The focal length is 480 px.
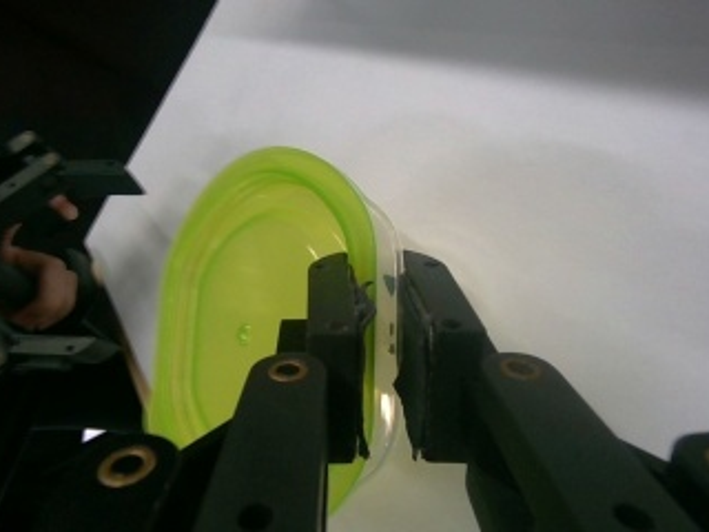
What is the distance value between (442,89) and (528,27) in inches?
1.51

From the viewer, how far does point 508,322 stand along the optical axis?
155 mm

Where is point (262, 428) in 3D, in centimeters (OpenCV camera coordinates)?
(-1.2, 2.1, 6.2)

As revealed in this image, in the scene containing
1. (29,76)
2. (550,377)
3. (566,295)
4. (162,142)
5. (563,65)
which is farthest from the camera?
(29,76)

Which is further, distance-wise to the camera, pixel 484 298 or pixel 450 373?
pixel 484 298

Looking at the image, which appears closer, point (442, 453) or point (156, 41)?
point (442, 453)

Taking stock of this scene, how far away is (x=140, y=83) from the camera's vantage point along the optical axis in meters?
1.031

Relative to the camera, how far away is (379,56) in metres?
0.236

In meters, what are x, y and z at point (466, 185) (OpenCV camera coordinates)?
(0.041, -0.030, 0.181)

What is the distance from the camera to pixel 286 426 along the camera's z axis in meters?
0.063

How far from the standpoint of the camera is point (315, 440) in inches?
2.41

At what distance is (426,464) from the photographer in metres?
0.158

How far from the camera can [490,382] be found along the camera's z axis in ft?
0.237

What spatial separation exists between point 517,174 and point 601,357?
0.221 ft

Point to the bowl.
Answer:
(251, 322)

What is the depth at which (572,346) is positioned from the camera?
0.141 meters

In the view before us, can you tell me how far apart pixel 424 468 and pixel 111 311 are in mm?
279
